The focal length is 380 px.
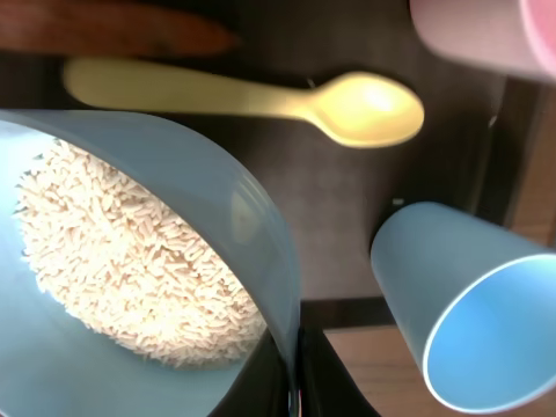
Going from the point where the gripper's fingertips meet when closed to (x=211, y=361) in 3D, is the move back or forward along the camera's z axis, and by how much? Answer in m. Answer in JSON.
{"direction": "forward", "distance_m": 0.039}

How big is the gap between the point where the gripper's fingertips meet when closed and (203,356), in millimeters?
51

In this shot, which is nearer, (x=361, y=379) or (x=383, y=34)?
(x=383, y=34)

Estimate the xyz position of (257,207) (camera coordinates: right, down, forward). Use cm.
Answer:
(-0.5, 0.0, 9.9)

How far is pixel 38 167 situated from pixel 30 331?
5.4 centimetres

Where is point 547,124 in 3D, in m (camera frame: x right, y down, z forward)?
(0.152, -0.047, 0.206)

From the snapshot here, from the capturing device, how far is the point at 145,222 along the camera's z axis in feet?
0.39

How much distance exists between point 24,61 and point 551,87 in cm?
25.7

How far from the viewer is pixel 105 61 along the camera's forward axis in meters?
0.16

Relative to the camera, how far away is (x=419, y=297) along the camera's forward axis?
5.81 inches

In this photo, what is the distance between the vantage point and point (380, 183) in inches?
7.91

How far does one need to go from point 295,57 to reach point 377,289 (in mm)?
140

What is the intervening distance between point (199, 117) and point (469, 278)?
0.430 ft

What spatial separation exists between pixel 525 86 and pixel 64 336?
0.784 ft

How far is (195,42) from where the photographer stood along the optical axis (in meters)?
0.16

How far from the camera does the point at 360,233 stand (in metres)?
0.21

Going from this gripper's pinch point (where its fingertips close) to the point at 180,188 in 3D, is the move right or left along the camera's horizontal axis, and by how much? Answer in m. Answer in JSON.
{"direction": "left", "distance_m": 0.022}

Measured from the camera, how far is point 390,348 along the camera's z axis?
0.25 metres

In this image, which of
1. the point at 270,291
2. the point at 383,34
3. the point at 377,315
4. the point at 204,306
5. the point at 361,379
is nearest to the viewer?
the point at 270,291

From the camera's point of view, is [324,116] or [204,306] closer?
[204,306]

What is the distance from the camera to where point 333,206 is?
20.2 cm

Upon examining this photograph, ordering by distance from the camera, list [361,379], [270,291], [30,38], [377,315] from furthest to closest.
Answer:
[361,379] → [377,315] → [30,38] → [270,291]

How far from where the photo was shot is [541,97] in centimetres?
19.8

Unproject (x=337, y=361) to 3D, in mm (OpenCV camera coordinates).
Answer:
(11, 29, 70)

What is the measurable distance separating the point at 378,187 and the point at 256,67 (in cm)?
8.8

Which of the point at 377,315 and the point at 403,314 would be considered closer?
the point at 403,314

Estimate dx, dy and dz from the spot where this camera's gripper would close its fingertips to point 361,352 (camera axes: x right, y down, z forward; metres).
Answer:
(0.053, 0.061, 0.150)
